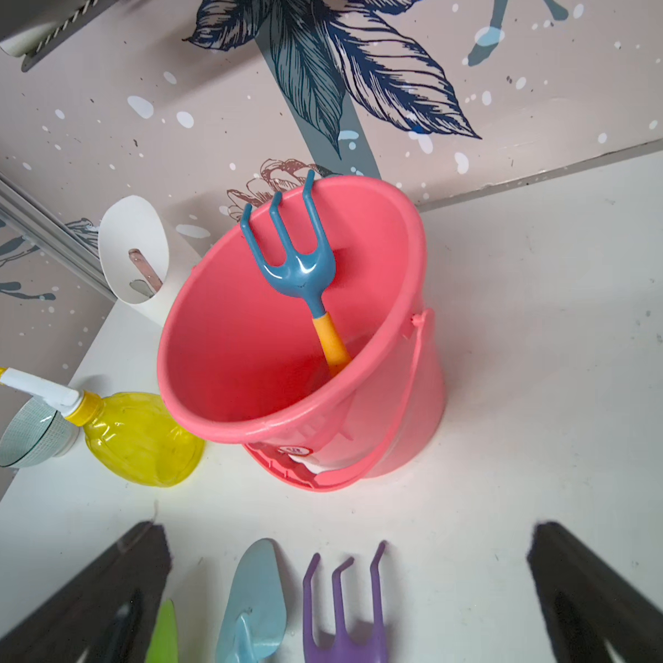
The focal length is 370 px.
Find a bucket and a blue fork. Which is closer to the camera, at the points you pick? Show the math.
Bucket: at (342, 433), depth ≈ 24.3 cm
Blue fork: at (301, 279), depth ≈ 32.6 cm
Compare the depths: 24.3 < 32.6
Closer: bucket
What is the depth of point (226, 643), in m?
0.30
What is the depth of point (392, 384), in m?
0.23
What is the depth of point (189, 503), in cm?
42.0
